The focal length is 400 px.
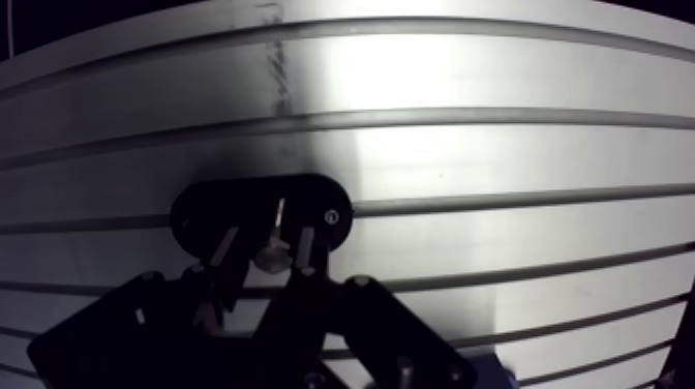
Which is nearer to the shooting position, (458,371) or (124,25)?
(458,371)

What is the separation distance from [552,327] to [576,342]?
2.9cm

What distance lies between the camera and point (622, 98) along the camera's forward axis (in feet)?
0.65

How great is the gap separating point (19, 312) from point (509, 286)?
389 mm

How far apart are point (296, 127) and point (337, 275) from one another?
0.291 ft

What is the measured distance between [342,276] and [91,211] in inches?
6.65

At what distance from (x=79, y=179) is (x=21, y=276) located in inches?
4.60

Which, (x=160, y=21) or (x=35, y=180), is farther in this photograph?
(x=35, y=180)

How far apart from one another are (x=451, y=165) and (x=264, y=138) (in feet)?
0.34

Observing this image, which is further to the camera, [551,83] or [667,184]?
[667,184]

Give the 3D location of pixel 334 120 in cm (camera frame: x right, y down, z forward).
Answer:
(-0.5, -4.6, 21.1)

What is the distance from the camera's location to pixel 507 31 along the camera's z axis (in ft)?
0.64

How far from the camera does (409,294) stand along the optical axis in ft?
0.78

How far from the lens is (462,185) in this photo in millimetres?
217

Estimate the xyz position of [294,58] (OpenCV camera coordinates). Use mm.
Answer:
(-26, -77, 197)

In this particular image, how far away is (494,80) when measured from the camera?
199 mm

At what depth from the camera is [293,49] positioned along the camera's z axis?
195 millimetres

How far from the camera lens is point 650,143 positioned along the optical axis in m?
0.21

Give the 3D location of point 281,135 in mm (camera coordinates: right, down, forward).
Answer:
(-33, -38, 209)

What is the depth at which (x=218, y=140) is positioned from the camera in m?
0.21

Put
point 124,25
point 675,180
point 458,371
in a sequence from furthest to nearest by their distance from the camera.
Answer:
point 675,180
point 124,25
point 458,371

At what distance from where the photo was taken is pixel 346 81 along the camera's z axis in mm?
200

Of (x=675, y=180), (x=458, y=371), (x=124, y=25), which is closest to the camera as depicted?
(x=458, y=371)
